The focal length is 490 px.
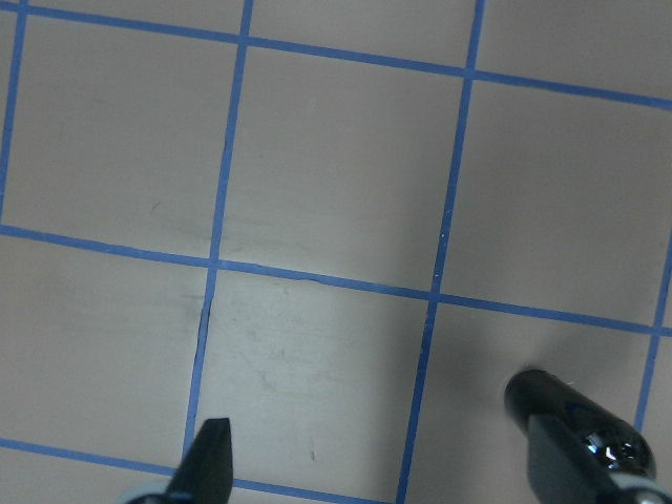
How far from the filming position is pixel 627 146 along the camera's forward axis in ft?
1.674

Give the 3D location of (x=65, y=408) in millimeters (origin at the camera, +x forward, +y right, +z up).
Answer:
(537, -305, -175)

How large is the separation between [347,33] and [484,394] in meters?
0.413

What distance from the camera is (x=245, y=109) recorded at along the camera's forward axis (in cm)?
51.5

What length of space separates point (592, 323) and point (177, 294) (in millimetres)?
448

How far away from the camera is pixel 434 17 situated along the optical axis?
50.7 cm

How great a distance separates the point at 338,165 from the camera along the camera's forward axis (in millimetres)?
517

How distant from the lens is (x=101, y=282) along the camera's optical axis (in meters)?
0.528

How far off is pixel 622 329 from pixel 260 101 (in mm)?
457

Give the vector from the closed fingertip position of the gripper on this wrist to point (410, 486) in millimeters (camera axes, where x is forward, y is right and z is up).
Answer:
(374, 65, -201)

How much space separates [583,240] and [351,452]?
13.33 inches

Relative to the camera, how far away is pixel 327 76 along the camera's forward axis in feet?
1.680

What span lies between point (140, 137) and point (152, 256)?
129 millimetres

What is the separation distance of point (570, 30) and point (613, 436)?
396mm

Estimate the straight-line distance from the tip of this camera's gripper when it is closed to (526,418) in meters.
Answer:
0.355

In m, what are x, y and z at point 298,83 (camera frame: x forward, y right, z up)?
(0.513, -0.044, 0.177)

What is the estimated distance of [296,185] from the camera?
20.43 inches

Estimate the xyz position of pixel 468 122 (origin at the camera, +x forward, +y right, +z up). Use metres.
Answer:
(0.512, 0.135, 0.136)

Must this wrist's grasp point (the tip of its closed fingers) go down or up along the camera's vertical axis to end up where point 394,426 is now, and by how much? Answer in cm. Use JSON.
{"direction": "down", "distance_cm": 13.4}

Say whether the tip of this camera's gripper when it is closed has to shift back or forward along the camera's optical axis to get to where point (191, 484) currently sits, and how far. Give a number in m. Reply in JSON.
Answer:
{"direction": "back", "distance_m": 0.049}

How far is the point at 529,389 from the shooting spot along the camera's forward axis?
47.8cm

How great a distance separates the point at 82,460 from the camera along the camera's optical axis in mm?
540
